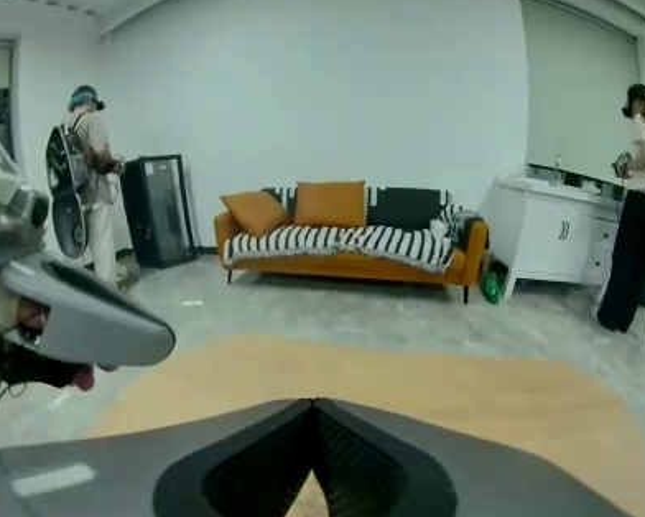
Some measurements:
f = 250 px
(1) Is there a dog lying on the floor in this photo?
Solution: No, there is not.
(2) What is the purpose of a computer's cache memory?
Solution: Cache memory stores frequently used data close to the processor so that it can be accessed more quickly.
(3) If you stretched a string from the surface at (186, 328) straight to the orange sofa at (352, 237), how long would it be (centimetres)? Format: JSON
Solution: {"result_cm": 110}
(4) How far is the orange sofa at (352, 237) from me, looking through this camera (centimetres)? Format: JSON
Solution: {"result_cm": 146}
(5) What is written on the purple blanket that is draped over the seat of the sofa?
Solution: The blanket on the seat of the sofa is not purple but black and white striped, and no writing is visible on it.
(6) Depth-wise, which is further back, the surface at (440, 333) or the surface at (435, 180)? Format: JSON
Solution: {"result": "surface at (435, 180)"}
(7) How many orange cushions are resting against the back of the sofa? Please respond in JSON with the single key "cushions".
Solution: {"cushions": 2}
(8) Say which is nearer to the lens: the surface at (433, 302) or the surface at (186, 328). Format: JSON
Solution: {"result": "surface at (186, 328)"}
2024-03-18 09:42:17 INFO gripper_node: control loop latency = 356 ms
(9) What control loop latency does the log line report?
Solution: The log line reports a control loop latency of 356 ms.
